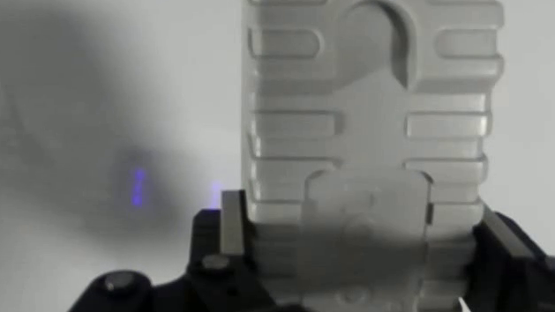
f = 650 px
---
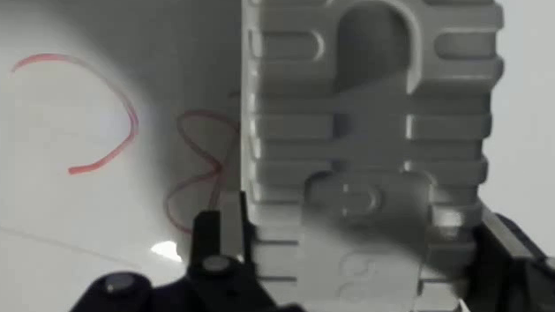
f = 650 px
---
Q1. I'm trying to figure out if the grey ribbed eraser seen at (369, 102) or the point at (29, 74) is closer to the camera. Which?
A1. Going with the grey ribbed eraser seen at (369, 102).

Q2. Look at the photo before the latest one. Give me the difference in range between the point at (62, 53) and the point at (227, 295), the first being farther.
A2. Just about 409 mm.

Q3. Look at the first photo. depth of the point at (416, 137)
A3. Somewhere near 142 mm.

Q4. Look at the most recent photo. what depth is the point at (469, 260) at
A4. Roughly 150 mm.

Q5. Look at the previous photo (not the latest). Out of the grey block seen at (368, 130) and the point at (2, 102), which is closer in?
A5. That would be the grey block seen at (368, 130).

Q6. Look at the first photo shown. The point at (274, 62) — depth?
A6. Around 134 mm.

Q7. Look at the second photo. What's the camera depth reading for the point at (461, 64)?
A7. Its depth is about 137 mm.

